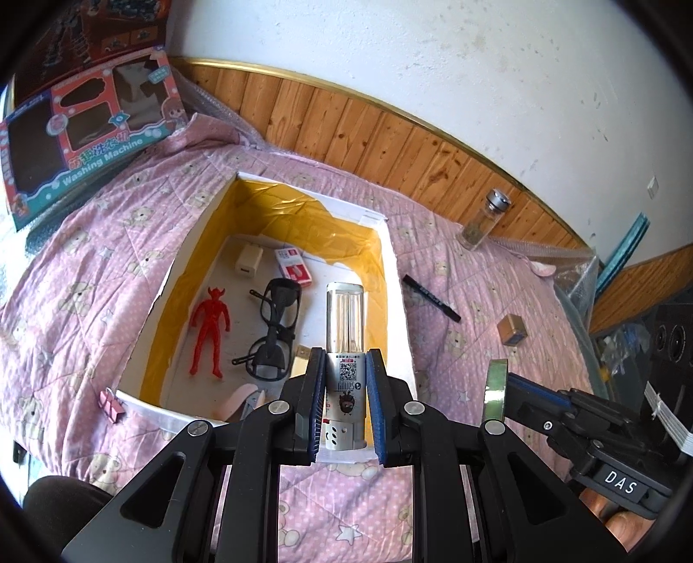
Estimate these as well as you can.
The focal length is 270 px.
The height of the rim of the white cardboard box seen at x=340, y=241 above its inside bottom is 11.5 cm.
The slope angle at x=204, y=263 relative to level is 86 deg.
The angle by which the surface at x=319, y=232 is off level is 90 deg.
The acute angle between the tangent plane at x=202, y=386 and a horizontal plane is 0 deg.
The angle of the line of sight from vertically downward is 47 deg.
